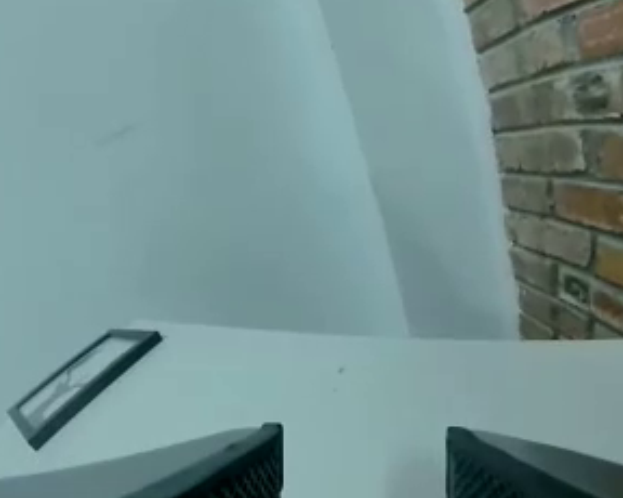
> Work out whether point (314, 260) or point (360, 410) is the more distant one.
Point (314, 260)
> how far apart point (267, 53) and point (422, 92)
(Unit: millimetres)
273 mm
> Note to self: check how much farther point (422, 92) is from the camera than point (98, 379). (Unit: millimetres)
72 mm
> Depth reading at point (561, 228) in millimetres?
333 mm
> Is point (267, 53) at less than 390 mm from the camera? Answer yes or no.
No
> What's the camera depth reading for point (342, 425) in millimetres?
189 mm
> Not the pixel distance, the real one: how far is point (342, 425) from point (314, 260) in millimetres?
425 mm
> What is the distance between point (561, 228) and point (98, 379), measured point to point in millimetres?
592 mm
